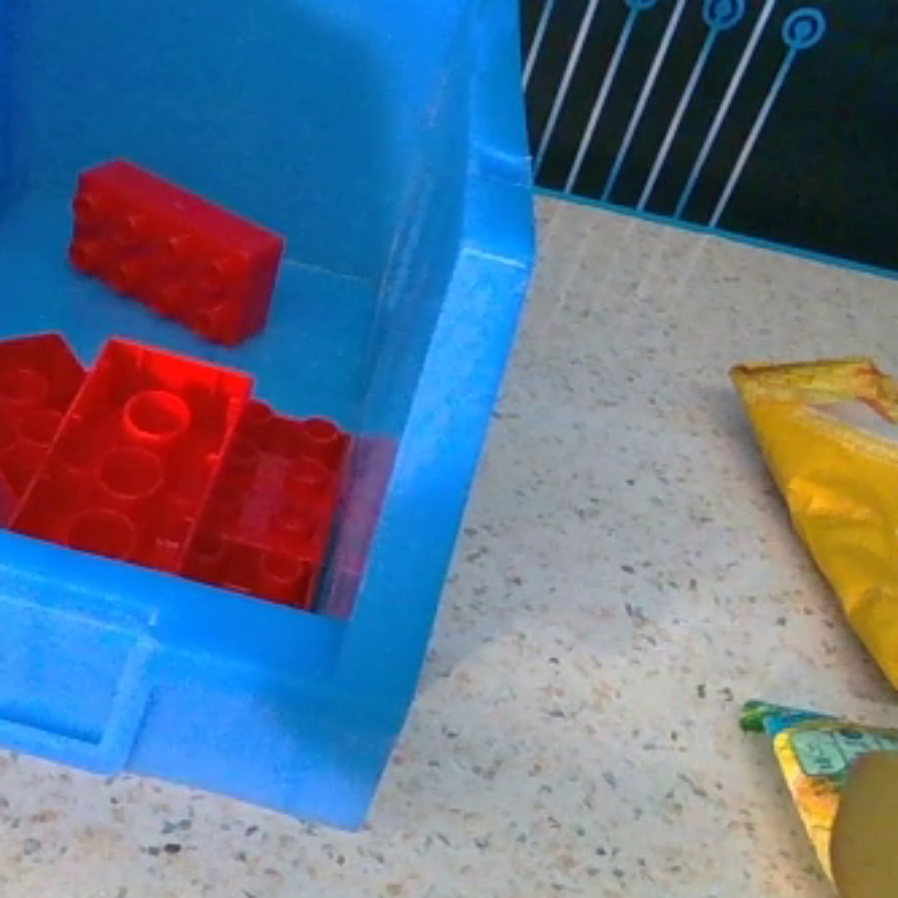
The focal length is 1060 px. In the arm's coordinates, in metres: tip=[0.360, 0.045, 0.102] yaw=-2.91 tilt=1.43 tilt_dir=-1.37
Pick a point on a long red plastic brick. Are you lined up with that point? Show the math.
Long red plastic brick: at (130, 470)
Spot straight below the gripper: below the picture
Offset right in the picture ≈ -0.023 m
Offset up in the picture ≈ 0.105 m
Picture right, in the arm's axes = (cos(yaw), sin(yaw)) = (cos(-2.91), sin(-2.91)) = (-0.973, -0.230)
Picture up, in the arm's axes = (-sin(yaw), cos(yaw)) = (0.230, -0.973)
Move = offset right × picture right + offset up × picture up = -0.023 × (-0.973, -0.230) + 0.105 × (0.230, -0.973) = (0.047, -0.097) m
Target = tip + move = (0.360, 0.045) + (0.047, -0.097) = (0.407, -0.052) m
Length of the move = √(0.047² + (-0.097)²) = 0.108 m
Lined up (within 0.02 m)? 0.108 ≥ 0.02, so no
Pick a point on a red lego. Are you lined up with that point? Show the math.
Red lego: at (171, 249)
Spot straight below the gripper: below the picture
Offset right in the picture ≈ -0.026 m
Offset up in the picture ≈ 0.221 m
Picture right, in the arm's axes = (cos(yaw), sin(yaw)) = (cos(-2.91), sin(-2.91)) = (-0.973, -0.230)
Picture up, in the arm's axes = (-sin(yaw), cos(yaw)) = (0.230, -0.973)
Move = offset right × picture right + offset up × picture up = -0.026 × (-0.973, -0.230) + 0.221 × (0.230, -0.973) = (0.076, -0.209) m
Target = tip + move = (0.360, 0.045) + (0.076, -0.209) = (0.436, -0.164) m
Length of the move = √(0.076² + (-0.209)²) = 0.222 m
Lined up (within 0.02 m)? 0.222 ≥ 0.02, so no
